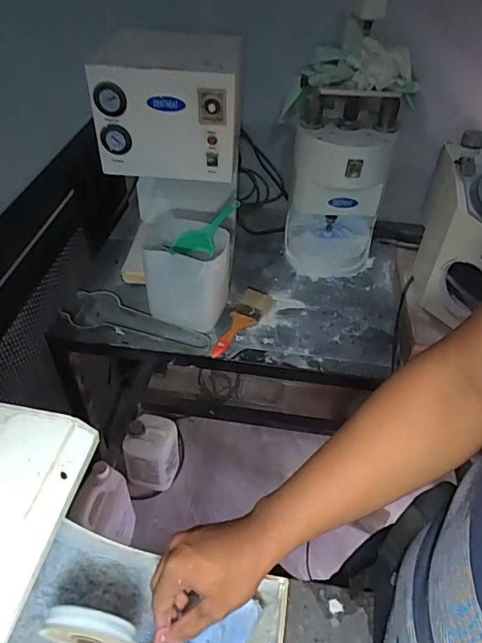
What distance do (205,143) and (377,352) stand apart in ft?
1.630

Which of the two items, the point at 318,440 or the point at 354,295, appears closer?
the point at 354,295

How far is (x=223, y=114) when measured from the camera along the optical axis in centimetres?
77.2

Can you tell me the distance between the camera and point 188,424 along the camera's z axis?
154.2 cm

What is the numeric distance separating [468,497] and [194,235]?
2.224 ft

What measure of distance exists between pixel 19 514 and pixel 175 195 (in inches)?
33.45

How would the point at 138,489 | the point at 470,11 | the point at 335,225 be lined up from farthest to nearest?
the point at 138,489
the point at 335,225
the point at 470,11

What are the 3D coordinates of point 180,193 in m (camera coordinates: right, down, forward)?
(-0.138, -0.289, 1.058)

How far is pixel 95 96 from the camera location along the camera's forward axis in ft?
2.510

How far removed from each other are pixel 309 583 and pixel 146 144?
72.2 centimetres

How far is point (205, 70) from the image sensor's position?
72.6 centimetres

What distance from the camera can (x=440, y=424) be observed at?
40.8cm

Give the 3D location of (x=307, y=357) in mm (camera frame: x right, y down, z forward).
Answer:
(127, 68, 890)

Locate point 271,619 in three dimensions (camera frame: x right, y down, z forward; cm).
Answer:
(3.7, 36.0, 56.4)

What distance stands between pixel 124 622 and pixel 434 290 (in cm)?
69.1

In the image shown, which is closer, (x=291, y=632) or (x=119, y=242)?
(x=291, y=632)

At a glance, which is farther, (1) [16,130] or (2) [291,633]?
(1) [16,130]

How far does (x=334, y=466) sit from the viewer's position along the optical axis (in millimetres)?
437

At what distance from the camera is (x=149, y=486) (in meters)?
1.408

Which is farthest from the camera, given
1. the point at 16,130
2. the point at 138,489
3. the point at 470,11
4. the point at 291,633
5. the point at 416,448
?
the point at 138,489

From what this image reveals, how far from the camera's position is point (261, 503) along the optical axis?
0.464 m

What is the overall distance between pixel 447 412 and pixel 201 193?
2.616 feet

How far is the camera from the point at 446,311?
818 mm
